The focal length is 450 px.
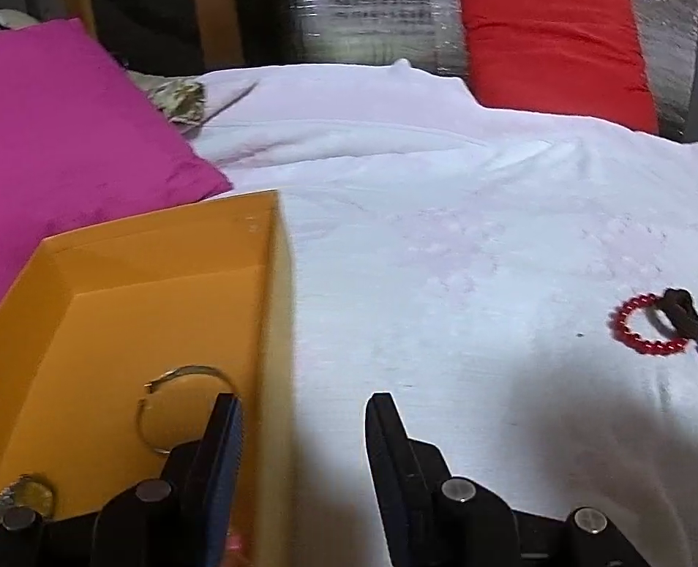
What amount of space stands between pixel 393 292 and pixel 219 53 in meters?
0.766

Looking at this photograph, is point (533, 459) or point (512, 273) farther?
point (512, 273)

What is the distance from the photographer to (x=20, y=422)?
234mm

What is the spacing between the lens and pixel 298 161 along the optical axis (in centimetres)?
56.3

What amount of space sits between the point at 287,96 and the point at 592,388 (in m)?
0.538

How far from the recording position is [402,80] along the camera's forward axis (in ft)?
2.028

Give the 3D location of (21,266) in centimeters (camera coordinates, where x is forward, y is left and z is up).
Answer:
(33.9, 30.4, 1.7)

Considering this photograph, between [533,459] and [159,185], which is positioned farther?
[159,185]

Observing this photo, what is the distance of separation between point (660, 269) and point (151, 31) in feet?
3.313

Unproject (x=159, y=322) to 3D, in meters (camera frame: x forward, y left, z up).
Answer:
(0.301, 0.136, -0.028)

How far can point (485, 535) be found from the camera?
2.58 inches

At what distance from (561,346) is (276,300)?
0.183 metres

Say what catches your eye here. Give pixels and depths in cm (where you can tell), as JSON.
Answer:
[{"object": "orange box", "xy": [126, 258], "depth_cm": 32.4}, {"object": "metal hoop bangle", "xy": [184, 408]}]

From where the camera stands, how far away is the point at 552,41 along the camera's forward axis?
28.85 inches

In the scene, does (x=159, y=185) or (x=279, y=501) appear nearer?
(x=279, y=501)

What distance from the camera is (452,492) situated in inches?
3.05

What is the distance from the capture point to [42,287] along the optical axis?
0.293 meters

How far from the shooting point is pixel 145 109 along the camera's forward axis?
18.81 inches
